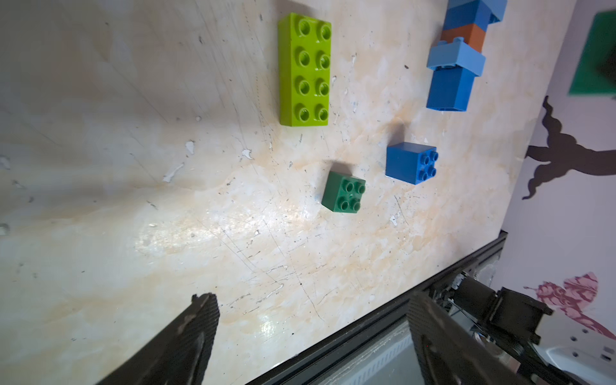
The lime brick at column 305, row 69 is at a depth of 14.2 cm.
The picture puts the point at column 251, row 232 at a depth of 17.2 cm.
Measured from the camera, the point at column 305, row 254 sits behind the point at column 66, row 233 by 9.9 cm.
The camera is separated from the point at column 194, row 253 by 15.2 cm.
